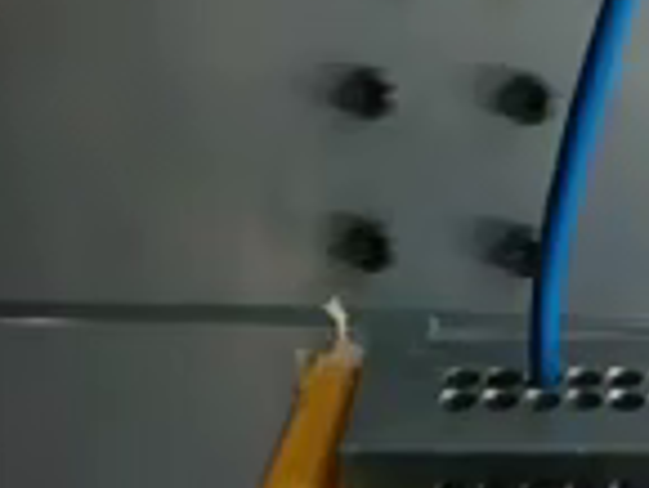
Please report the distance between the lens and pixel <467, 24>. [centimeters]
25.3 cm or so.
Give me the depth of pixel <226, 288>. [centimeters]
Close to 27.2 cm.
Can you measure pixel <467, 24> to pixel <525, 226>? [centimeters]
About 4.1 cm, straight-line.
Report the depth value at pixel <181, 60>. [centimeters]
Estimated at 26.3 cm.
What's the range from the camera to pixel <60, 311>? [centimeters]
Approximately 27.8 cm.
